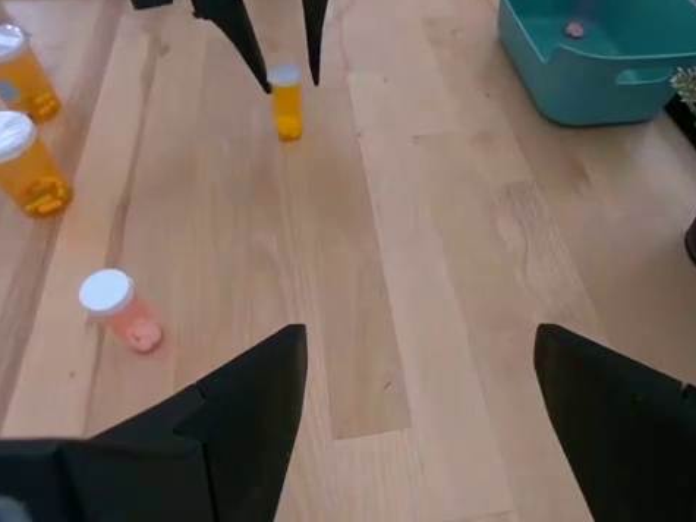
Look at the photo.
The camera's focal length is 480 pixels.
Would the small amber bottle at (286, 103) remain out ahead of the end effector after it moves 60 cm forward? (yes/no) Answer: no
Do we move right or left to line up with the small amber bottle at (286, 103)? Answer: left
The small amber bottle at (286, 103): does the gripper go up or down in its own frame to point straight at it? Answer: up
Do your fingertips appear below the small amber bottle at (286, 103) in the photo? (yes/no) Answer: yes
